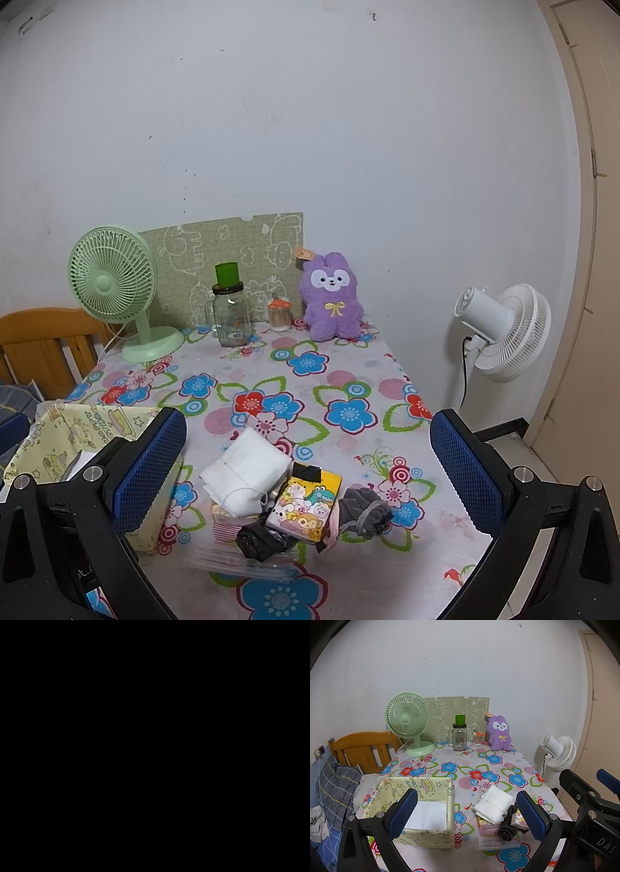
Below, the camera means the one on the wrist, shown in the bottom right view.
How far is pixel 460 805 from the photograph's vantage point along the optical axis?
32.9 centimetres

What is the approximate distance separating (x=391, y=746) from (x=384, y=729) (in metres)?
0.13

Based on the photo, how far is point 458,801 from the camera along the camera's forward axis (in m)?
0.35

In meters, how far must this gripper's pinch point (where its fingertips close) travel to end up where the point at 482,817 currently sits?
0.17

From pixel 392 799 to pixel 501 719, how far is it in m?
0.68

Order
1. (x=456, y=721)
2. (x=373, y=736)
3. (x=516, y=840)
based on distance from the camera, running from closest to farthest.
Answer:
(x=516, y=840)
(x=456, y=721)
(x=373, y=736)

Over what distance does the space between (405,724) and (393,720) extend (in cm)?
6.6

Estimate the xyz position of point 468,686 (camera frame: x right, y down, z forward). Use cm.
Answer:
(1.1, -39.5, 61.0)

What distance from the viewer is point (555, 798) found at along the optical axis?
0.32m

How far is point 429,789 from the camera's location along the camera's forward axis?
29.9 centimetres

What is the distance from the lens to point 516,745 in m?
0.82

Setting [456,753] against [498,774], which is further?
[456,753]

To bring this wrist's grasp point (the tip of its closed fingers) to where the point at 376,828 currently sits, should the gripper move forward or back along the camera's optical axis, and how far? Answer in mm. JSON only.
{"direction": "back", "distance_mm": 82}

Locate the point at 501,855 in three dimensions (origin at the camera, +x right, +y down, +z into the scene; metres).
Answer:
(0.080, 0.226, 0.190)

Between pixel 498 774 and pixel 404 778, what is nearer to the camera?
pixel 404 778

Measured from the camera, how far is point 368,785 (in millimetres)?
464

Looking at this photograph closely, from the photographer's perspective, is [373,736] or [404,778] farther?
[373,736]

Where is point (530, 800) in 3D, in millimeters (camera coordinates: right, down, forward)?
(54, 38, 86)

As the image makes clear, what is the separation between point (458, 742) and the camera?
60.7cm

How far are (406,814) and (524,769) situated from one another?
20.39 inches

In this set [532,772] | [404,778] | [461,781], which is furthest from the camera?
[532,772]

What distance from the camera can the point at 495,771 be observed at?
1.573 ft

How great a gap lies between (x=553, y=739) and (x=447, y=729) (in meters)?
0.71

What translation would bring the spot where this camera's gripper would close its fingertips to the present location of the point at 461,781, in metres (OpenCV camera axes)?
(-0.018, 0.059, 0.297)

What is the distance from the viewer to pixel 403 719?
43.9 centimetres

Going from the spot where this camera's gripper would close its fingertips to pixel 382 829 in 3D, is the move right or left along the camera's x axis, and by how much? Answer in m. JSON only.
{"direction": "left", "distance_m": 0.051}

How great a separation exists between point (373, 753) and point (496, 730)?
89.8 cm
